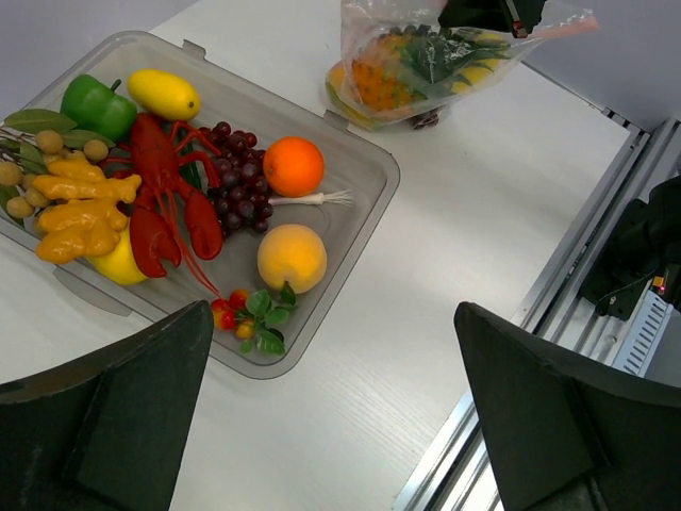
Input: Estimate the camera's range to the red lobster at <165, 192>. A rough figure will do.
Output: 461 millimetres
Input: Is the camera more than 800 millimetres away from the lemon at <162, 94>? Reply YES or NO.
Output: NO
Input: So how far is the spot at pixel <449, 207> from the spot at pixel <350, 335>? A rough figure will do.
Output: 235 millimetres
Input: Which sits further from the lens, the spot at pixel <350, 335> or the spot at pixel <449, 207>?
Output: The spot at pixel <449, 207>
Input: Report the depth value at the table at <458, 277>. A rough figure will do.
Output: 547 millimetres
Input: 1000 millimetres: is the spot at pixel <565, 157> farther than that from the camera? Reply YES or NO.
Output: NO
Input: How far does the camera sit from the spot at pixel <374, 314>? A rough figure will do.
Output: 514 millimetres
Input: Say the depth of the spot at pixel <512, 158>. A rough figure will do.
Output: 636 millimetres
